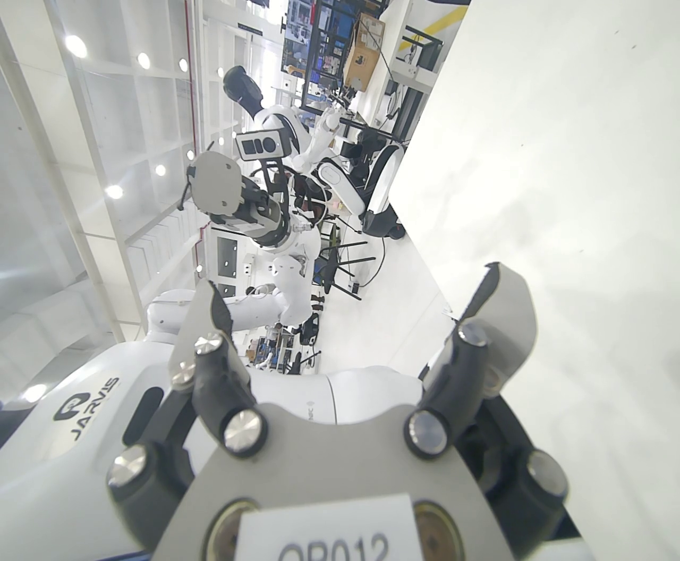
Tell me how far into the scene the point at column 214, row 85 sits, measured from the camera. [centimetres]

Approx. 504 centimetres

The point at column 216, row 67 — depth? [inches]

Approx. 193 inches

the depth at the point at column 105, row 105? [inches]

Approx. 129 inches

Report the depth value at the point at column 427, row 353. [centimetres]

Approx. 153 centimetres

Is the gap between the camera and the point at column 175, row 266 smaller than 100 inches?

No

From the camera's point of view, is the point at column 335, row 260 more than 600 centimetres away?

No

